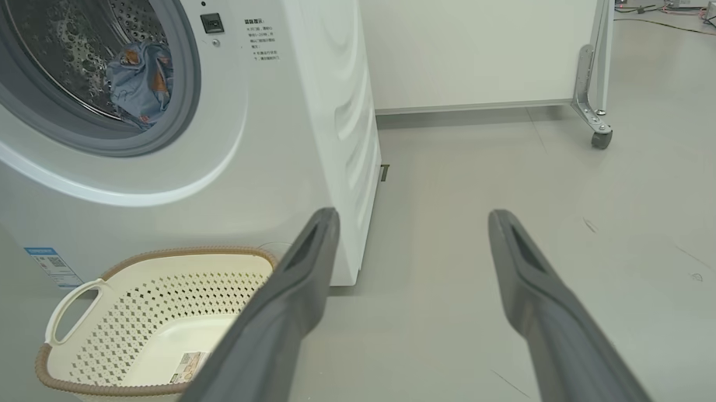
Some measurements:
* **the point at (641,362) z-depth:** 50.5 centimeters
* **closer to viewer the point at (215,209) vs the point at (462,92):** the point at (215,209)
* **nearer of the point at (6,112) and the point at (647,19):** the point at (6,112)
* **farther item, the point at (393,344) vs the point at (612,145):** the point at (612,145)
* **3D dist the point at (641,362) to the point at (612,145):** 64.9 centimeters
